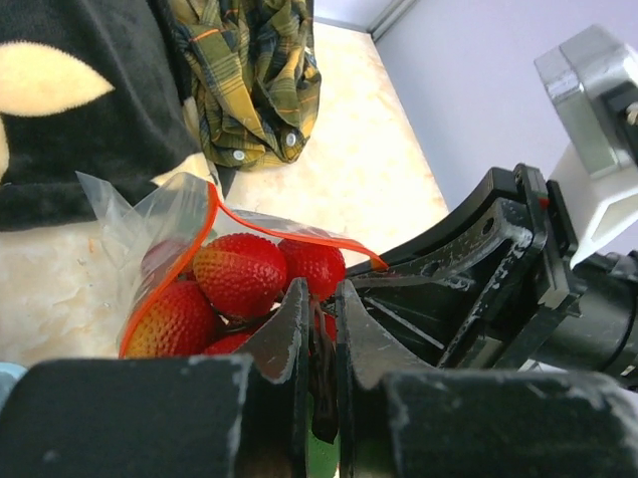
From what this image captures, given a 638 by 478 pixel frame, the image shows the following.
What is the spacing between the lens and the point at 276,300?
0.167 meters

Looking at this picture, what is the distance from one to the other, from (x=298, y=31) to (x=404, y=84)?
49.0 centimetres

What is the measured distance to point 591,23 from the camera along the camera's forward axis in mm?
579

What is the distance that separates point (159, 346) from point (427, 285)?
0.386 ft

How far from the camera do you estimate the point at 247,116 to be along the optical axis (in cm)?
34.3

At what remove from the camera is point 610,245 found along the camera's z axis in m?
0.612

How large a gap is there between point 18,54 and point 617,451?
1.096 feet

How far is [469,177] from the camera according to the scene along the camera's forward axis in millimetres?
769

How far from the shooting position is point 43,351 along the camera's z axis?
0.331m

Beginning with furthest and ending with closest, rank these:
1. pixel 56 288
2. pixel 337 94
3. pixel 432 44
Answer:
pixel 432 44 > pixel 337 94 > pixel 56 288

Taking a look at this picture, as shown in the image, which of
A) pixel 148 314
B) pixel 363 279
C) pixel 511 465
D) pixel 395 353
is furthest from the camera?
pixel 363 279

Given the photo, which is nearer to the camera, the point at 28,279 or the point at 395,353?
the point at 395,353

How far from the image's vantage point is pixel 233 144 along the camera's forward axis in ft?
1.389

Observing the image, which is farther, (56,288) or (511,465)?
(56,288)

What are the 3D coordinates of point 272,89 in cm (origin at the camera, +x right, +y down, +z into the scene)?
(-4.5, -14.7, 38.6)

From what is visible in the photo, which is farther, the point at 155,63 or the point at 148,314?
the point at 155,63

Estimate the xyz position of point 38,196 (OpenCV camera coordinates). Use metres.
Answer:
(-0.217, -0.033, 0.304)

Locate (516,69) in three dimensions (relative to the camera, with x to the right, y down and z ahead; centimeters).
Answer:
(34.2, -29.3, 66.8)

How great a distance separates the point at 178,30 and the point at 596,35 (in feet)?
0.988

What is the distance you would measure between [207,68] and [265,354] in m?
0.314

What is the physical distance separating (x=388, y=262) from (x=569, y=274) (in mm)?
82

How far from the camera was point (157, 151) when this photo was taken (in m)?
0.339

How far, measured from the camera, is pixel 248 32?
406mm
